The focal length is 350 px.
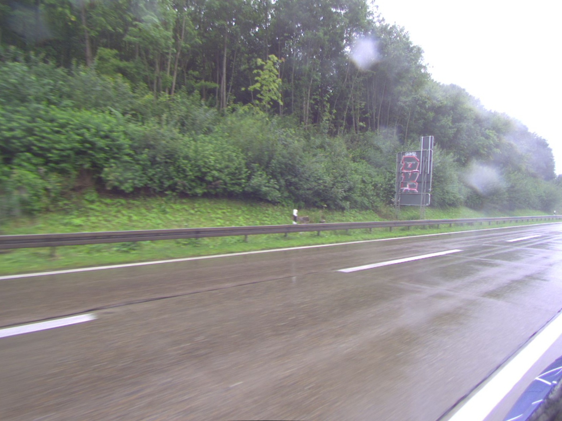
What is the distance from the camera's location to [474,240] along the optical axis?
16.6 m

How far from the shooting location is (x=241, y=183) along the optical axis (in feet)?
58.4

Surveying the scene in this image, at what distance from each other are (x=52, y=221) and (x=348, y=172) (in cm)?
1728

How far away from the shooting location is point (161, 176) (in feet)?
49.7

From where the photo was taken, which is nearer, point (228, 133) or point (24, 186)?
point (24, 186)

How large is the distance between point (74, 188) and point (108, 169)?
1534 mm

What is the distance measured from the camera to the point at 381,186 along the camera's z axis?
2695 cm

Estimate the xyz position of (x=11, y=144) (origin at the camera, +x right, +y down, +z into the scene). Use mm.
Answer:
(-9271, -2176, 11591)

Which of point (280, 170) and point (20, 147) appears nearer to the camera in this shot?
point (20, 147)

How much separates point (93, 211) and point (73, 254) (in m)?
4.20

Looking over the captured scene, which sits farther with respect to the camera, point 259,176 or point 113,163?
point 259,176

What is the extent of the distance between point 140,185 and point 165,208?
1.35m

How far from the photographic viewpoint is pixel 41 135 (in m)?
12.3

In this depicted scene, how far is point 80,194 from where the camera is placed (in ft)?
42.5

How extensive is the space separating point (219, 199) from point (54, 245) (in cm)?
940

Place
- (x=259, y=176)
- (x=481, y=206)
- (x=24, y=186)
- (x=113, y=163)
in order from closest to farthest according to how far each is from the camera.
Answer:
(x=24, y=186) → (x=113, y=163) → (x=259, y=176) → (x=481, y=206)

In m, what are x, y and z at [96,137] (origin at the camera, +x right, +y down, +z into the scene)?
(-6.93, -2.63, 12.76)

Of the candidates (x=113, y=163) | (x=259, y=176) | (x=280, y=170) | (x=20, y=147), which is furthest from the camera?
(x=280, y=170)

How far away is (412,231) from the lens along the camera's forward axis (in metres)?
19.8

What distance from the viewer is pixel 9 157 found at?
11984 mm

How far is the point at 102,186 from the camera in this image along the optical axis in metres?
14.0

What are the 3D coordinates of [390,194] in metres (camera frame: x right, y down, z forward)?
(8.44, -1.23, 27.34)

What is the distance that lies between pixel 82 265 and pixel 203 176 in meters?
8.80
